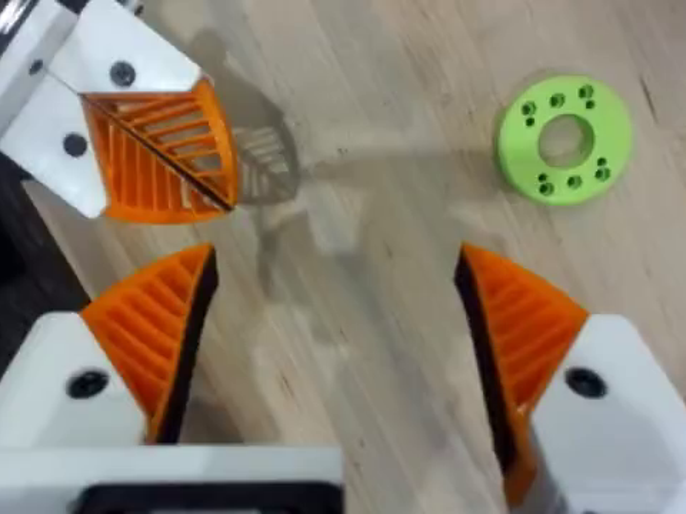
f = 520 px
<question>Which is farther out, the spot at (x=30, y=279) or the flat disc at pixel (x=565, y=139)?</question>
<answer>The spot at (x=30, y=279).</answer>
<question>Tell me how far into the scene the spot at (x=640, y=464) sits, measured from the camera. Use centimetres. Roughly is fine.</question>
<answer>About 10 centimetres.</answer>
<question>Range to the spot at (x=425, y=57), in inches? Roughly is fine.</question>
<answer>About 15 inches.</answer>
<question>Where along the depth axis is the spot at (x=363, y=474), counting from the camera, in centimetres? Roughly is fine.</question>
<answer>About 43 centimetres.</answer>
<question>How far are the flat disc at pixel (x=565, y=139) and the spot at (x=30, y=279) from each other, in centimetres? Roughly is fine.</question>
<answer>About 127 centimetres.</answer>
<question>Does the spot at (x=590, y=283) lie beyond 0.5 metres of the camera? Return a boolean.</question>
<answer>False</answer>
